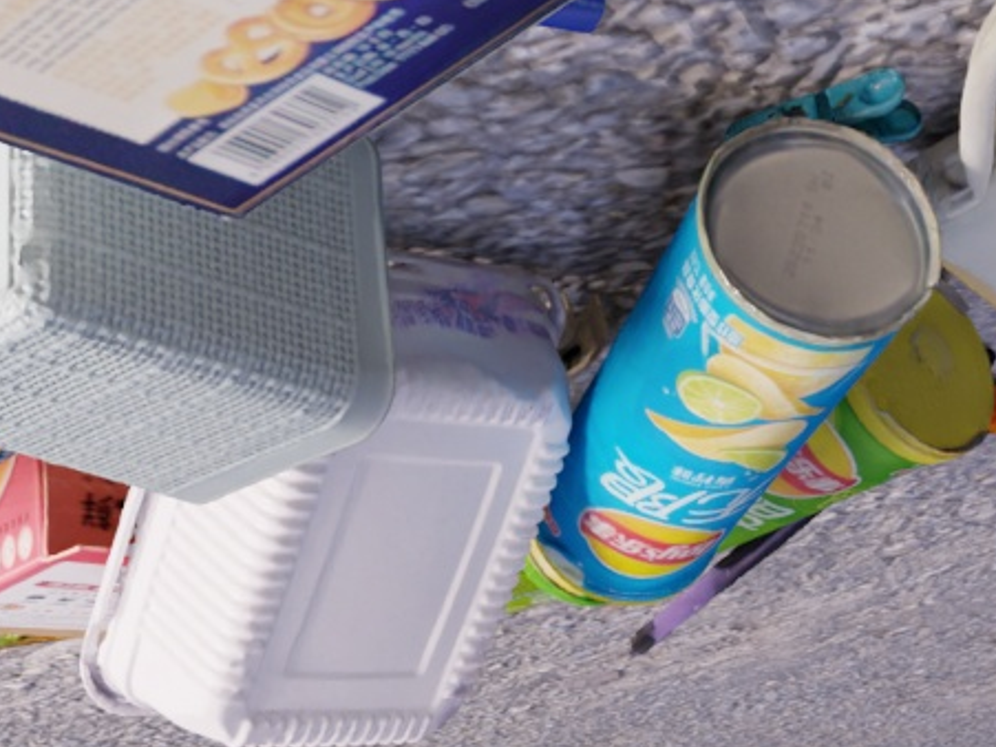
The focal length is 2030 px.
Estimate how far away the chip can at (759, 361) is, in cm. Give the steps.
Opposite edges: (858, 129), (599, 601)
Real span parallel to the image plane ≈ 16.8 cm
Span in pixels = √((858 − 599)² + (601 − 129)²) = 538 px
Distance = focal length × real span ÷ span in pixels = 2030 × 16.8 ÷ 538 = 63.4 cm
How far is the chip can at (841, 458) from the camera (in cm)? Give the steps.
Opposite edges: (520, 609), (978, 334)
Real span parallel to the image plane ≈ 20.5 cm
Span in pixels = √((978 − 520)² + (609 − 334)²) = 534 px
Distance = focal length × real span ÷ span in pixels = 2030 × 20.5 ÷ 534 = 77.9 cm
